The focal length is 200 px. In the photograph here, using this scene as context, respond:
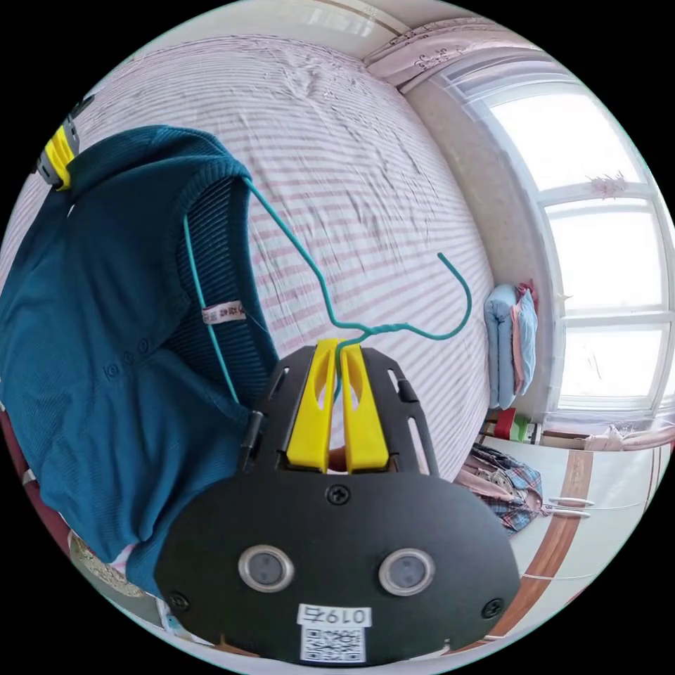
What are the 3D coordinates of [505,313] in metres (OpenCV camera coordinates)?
(0.712, -0.128, 0.668)

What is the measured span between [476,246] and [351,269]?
2.877 feet

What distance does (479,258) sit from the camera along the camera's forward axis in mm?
782

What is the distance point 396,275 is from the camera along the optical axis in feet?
1.325

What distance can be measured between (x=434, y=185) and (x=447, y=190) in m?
0.161

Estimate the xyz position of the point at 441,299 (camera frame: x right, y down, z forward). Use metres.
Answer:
(0.287, -0.122, 0.510)

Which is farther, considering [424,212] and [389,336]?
[424,212]

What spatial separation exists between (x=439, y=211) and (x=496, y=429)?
5.134 ft

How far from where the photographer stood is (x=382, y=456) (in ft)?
0.194

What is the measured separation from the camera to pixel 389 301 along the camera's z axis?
389mm

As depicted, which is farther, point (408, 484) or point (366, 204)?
point (366, 204)

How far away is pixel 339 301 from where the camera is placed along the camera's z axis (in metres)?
0.322

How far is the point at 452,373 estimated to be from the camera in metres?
0.540

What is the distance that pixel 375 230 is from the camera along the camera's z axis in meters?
0.373

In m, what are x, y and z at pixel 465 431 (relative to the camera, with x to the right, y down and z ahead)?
(0.480, 0.337, 0.622)

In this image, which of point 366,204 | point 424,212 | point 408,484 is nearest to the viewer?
point 408,484

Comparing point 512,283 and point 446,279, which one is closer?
point 446,279

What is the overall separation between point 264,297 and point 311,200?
20.3 cm

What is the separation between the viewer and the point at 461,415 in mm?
589

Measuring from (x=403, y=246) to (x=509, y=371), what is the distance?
2.637 ft

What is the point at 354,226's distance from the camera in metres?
0.345

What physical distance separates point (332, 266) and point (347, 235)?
7.7 cm

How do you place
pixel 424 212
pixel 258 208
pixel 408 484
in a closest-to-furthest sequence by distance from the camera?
pixel 408 484 → pixel 258 208 → pixel 424 212
